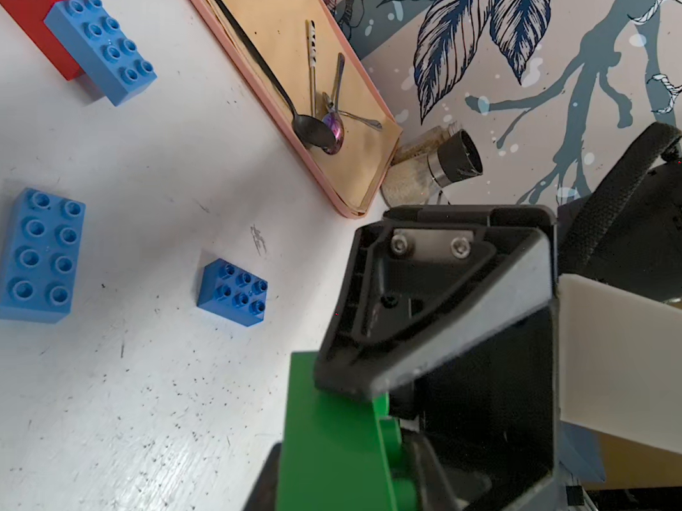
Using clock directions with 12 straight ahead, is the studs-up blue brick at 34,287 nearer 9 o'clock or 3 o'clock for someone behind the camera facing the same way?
9 o'clock
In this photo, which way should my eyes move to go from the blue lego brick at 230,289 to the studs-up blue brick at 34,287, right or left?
left
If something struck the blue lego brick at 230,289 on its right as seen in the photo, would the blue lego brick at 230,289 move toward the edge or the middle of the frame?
the edge
